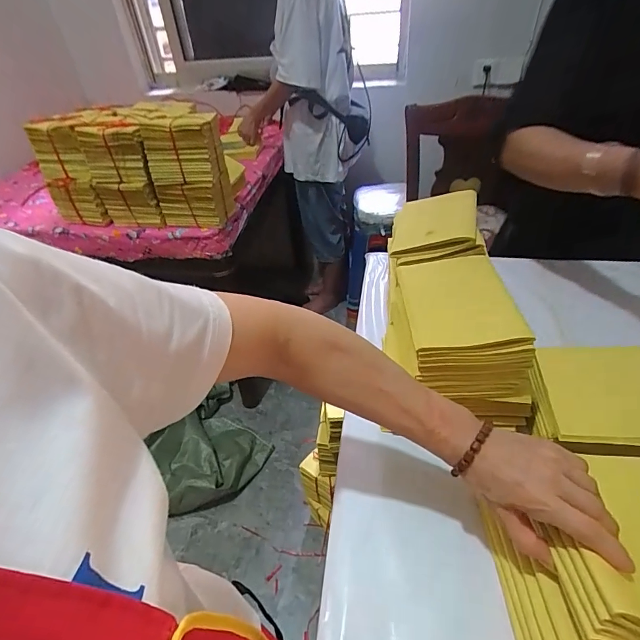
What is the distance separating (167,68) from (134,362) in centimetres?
220.0

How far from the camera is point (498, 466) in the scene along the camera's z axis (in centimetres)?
32.7

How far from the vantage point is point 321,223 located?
1.766 metres

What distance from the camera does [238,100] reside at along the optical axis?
6.001 ft

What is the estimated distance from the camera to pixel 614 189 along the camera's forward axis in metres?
0.555

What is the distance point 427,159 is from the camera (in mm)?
1450

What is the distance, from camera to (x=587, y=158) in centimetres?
56.4

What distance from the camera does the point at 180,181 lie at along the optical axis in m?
1.036

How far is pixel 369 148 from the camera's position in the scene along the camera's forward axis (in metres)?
1.563

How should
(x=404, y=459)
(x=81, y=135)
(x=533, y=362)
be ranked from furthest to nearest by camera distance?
1. (x=81, y=135)
2. (x=404, y=459)
3. (x=533, y=362)

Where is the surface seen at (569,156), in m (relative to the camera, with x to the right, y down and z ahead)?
(0.356, -0.232, 0.578)

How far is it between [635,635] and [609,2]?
966 millimetres

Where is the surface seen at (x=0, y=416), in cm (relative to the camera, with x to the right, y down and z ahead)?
(-12.5, 3.8, 15.5)

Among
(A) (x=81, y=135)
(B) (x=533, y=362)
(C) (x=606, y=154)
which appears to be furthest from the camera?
(A) (x=81, y=135)

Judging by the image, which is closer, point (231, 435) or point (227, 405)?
point (231, 435)

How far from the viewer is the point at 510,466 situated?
1.061 ft

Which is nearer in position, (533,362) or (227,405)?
(533,362)

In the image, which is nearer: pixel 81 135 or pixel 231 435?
pixel 81 135

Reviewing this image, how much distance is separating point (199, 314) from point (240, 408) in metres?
1.452

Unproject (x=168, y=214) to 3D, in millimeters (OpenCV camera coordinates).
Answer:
(-423, -294, 1125)

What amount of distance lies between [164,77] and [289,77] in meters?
0.989

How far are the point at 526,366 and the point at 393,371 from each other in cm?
17.0

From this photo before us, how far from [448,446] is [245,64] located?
2.010 metres
